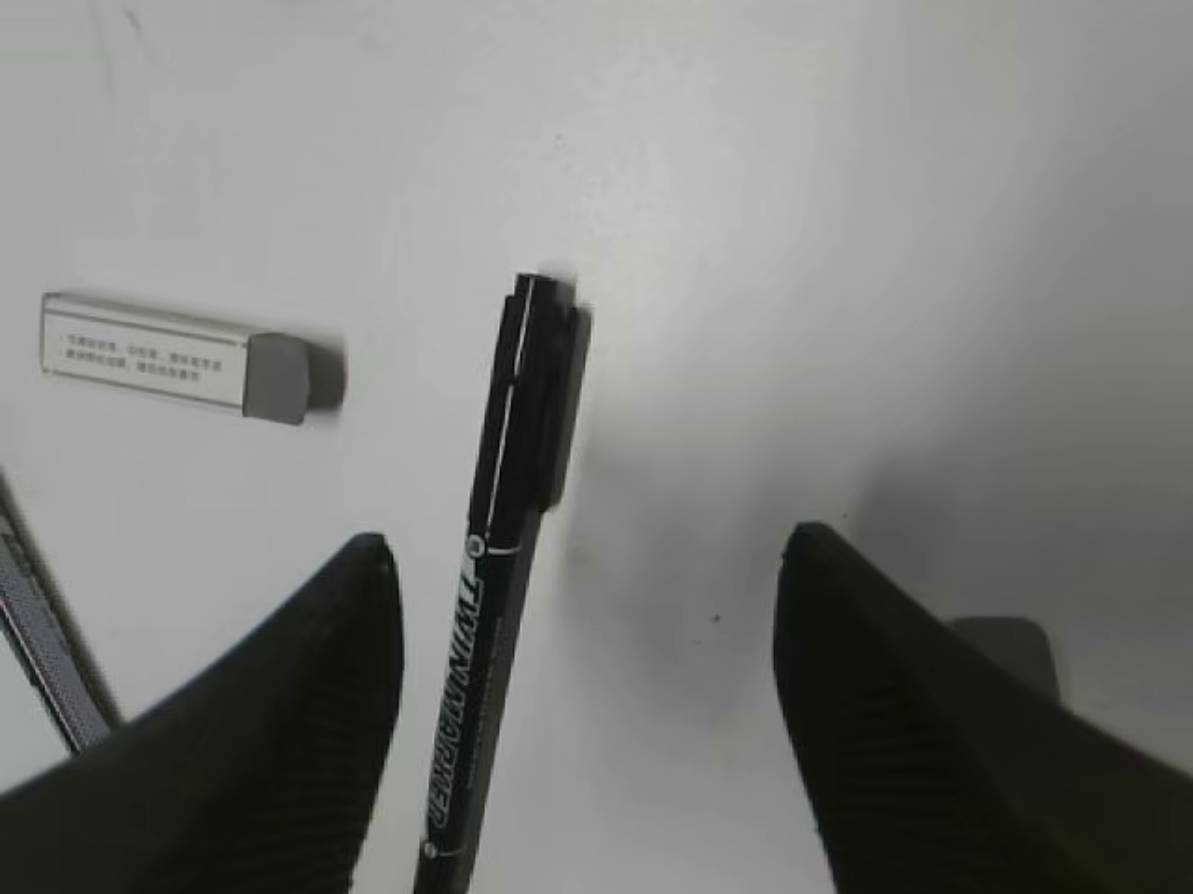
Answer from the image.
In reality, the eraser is fifteen millimetres wide.
